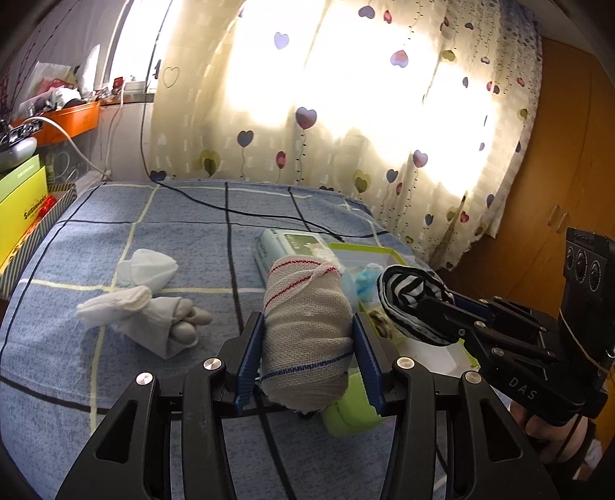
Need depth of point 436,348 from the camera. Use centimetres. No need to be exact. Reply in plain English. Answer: Point 436,348 sits about 30cm away.
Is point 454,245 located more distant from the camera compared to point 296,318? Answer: Yep
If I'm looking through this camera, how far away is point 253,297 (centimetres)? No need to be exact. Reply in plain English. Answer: Approximately 30cm.
